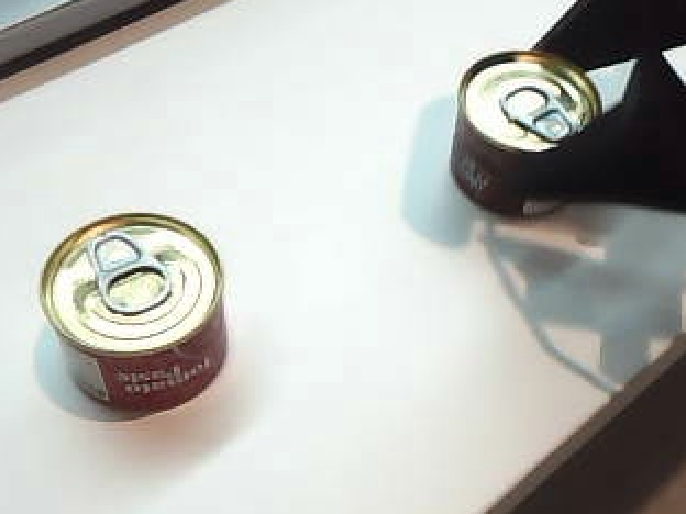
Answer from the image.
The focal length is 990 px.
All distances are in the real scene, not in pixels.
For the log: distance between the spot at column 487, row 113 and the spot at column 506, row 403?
Approx. 10.6 centimetres

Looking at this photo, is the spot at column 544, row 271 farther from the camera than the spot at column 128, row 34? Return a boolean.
False

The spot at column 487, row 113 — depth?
Approx. 36.2 centimetres

